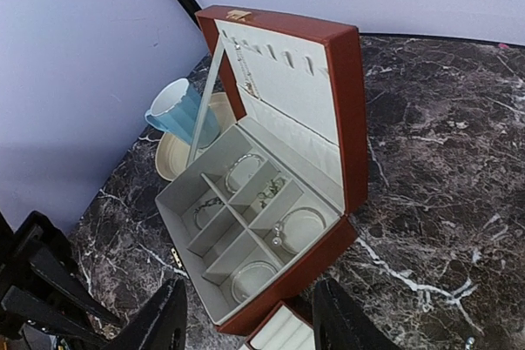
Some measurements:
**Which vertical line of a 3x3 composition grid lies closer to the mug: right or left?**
left

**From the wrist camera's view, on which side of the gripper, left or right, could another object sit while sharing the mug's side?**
left

